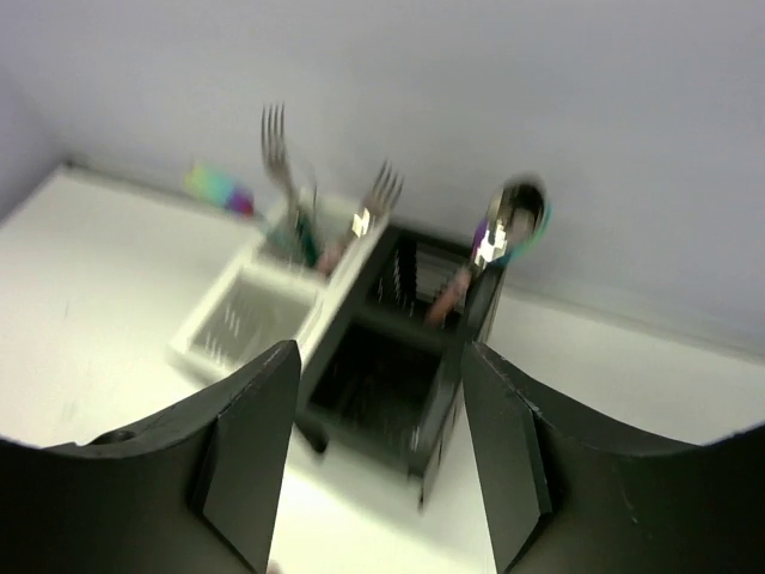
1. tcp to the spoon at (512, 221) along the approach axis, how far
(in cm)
~17.9 cm
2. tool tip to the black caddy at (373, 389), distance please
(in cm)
~29.6 cm
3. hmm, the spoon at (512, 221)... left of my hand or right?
Right
